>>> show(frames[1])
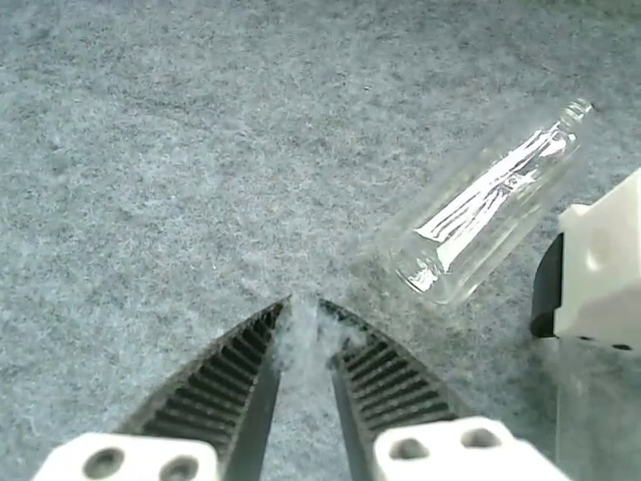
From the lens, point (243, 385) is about 0.098 m away.
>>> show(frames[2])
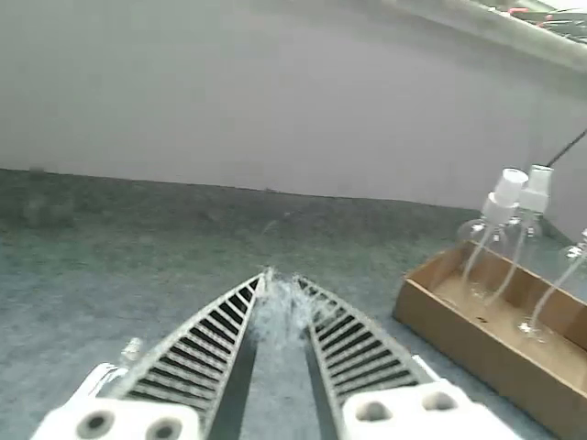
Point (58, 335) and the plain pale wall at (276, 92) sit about 0.313 m from each other.
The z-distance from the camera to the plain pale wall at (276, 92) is 0.452 m.
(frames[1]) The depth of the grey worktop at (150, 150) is 0.216 m.
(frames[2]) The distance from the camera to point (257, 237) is 0.433 m.
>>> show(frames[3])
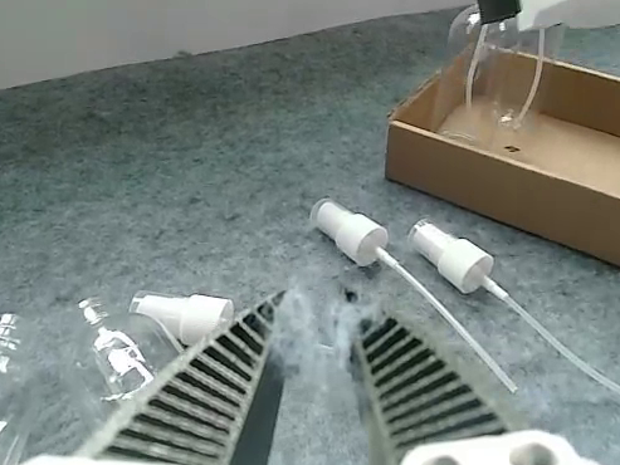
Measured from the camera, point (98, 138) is 0.374 m away.
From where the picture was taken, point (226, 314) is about 0.250 m away.
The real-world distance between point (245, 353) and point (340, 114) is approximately 0.320 m.
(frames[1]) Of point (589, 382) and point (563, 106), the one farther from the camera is point (563, 106).
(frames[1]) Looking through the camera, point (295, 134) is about 0.221 m away.
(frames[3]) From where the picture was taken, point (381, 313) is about 0.119 m away.
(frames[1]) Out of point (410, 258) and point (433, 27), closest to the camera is point (410, 258).
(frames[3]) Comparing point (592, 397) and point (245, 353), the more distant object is point (592, 397).
